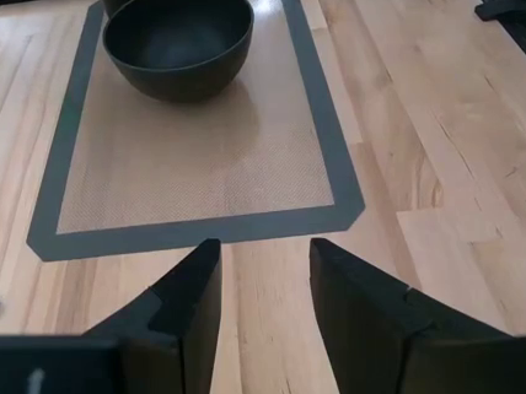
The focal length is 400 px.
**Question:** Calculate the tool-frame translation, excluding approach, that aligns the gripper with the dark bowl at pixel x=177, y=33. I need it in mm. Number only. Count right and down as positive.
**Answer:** (-74, -69)

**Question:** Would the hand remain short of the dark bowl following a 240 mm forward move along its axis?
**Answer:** Yes

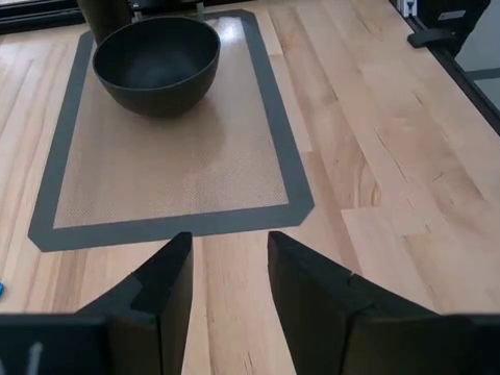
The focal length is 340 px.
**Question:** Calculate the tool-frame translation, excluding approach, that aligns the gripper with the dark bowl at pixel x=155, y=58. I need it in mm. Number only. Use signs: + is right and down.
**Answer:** (-74, -68)

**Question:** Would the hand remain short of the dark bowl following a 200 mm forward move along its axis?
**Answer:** Yes

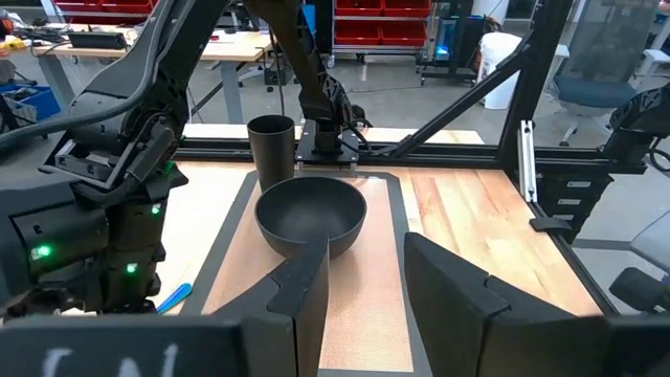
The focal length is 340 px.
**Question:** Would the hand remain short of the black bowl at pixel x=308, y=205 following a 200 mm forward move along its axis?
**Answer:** Yes

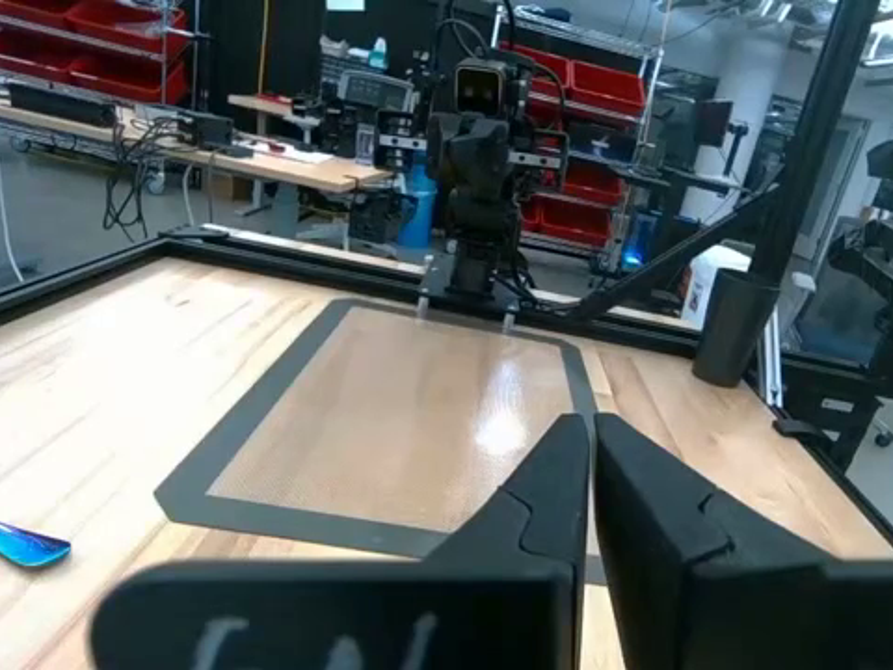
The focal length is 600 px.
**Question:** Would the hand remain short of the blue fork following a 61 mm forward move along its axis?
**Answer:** Yes

